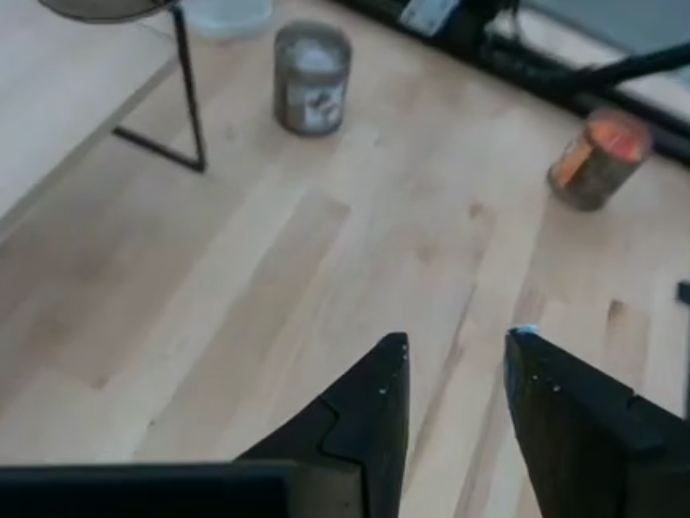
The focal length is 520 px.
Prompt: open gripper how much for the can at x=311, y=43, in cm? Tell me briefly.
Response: The can at x=311, y=43 is roughly 7.1 centimeters across.

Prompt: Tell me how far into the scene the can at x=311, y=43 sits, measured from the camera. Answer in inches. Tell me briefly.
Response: The camera sees the can at x=311, y=43 at a depth of 19.5 inches.

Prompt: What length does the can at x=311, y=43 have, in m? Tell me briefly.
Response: Judging from the image, the can at x=311, y=43 is about 0.108 meters long.

